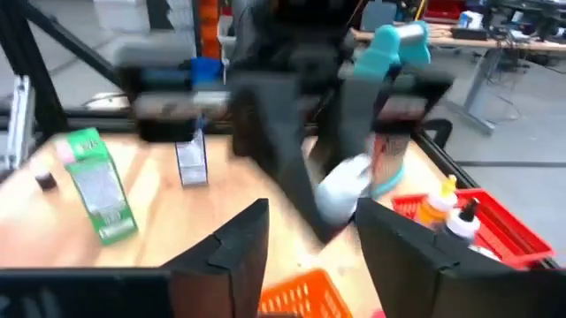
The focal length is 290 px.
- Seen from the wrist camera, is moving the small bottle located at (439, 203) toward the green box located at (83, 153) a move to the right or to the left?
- Left.
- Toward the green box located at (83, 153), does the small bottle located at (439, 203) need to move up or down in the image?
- Up.
